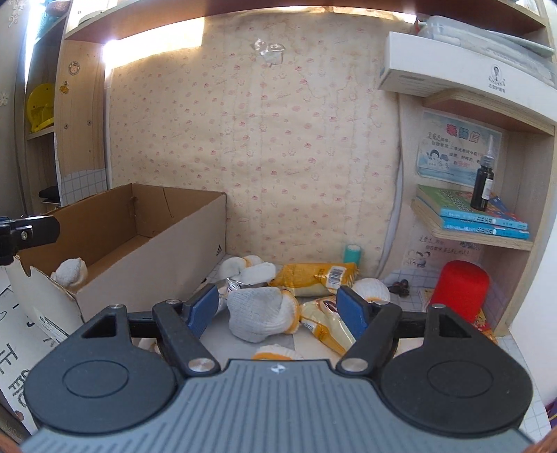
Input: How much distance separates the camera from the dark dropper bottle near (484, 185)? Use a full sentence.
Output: The distance from the camera to the dark dropper bottle near (484, 185) is 228 mm.
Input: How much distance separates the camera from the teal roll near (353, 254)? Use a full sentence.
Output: The distance from the camera to the teal roll near (353, 254) is 388 mm.
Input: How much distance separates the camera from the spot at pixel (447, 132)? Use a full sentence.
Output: The distance from the camera to the spot at pixel (447, 132) is 289 mm.
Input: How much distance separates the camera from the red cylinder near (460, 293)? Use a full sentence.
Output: The distance from the camera to the red cylinder near (460, 293) is 254 mm.
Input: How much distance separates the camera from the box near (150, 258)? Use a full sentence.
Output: The distance from the camera to the box near (150, 258) is 246 mm.
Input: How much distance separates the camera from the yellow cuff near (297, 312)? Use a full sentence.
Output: The distance from the camera to the yellow cuff near (297, 312) is 284 mm.
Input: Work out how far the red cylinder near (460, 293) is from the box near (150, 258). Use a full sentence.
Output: The red cylinder near (460, 293) and the box near (150, 258) are 358 mm apart.
